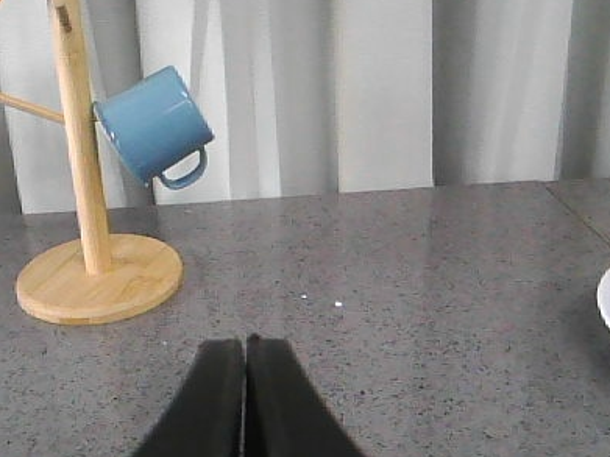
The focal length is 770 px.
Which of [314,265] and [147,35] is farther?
[147,35]

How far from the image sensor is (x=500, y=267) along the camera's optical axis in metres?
0.63

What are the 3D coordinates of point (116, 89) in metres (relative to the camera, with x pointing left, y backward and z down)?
(0.186, -0.742, -0.137)

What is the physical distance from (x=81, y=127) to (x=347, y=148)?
29.4cm

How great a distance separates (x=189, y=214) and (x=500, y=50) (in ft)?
1.08

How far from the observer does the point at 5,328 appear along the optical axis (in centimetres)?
55.3

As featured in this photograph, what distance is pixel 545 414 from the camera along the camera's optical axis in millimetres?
471

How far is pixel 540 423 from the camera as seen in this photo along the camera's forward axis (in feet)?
1.52

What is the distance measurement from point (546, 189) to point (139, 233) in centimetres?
39.7

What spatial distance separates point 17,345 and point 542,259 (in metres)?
0.41

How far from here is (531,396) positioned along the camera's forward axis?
48.5cm

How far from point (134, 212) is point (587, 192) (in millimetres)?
438

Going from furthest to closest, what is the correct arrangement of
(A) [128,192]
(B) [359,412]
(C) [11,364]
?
(A) [128,192] > (C) [11,364] > (B) [359,412]

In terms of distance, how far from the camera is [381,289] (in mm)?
604

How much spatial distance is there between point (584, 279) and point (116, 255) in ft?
1.22

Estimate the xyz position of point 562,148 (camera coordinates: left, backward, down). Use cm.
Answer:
(-26.2, -81.3, -8.2)

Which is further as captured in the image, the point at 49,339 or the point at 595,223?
the point at 595,223

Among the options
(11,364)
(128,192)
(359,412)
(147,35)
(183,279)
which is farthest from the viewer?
(128,192)

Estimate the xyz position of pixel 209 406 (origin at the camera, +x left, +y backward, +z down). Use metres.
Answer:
(0.011, -0.091, 0.021)

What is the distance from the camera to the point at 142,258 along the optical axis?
2.059ft

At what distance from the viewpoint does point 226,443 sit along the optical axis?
0.08 meters

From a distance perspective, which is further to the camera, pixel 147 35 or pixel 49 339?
pixel 147 35

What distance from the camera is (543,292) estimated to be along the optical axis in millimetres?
598
